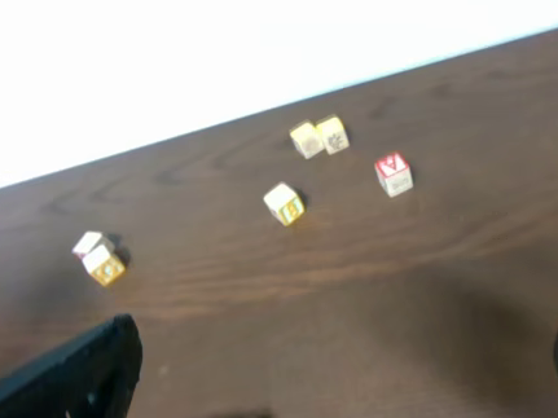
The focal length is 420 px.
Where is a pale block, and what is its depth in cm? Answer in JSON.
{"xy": [330, 126], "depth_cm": 52.7}
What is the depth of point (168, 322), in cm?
43.5
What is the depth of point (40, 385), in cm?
6.5
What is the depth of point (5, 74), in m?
0.600
